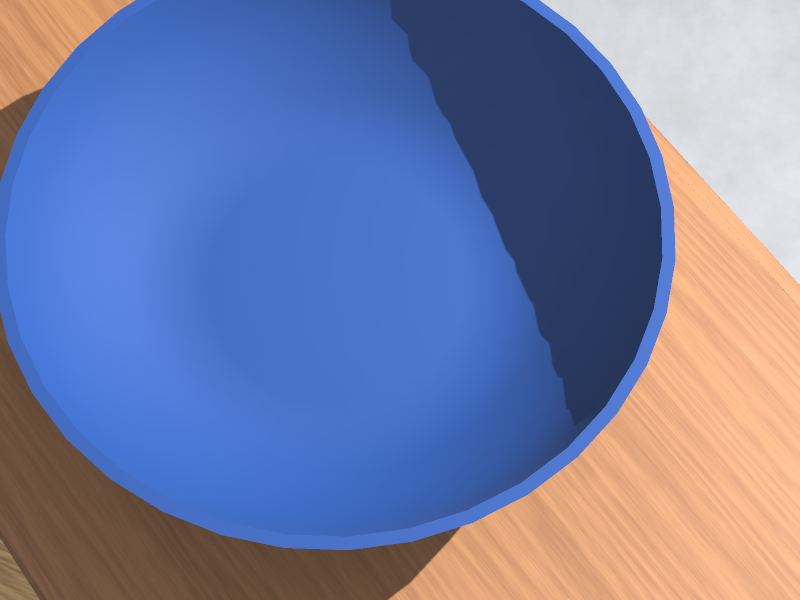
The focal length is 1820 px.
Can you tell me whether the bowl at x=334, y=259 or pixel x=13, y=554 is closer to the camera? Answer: The bowl at x=334, y=259
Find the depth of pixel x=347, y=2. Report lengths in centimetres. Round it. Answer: 46 cm
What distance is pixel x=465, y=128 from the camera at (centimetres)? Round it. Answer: 46 cm
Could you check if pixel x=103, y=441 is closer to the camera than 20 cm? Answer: Nope
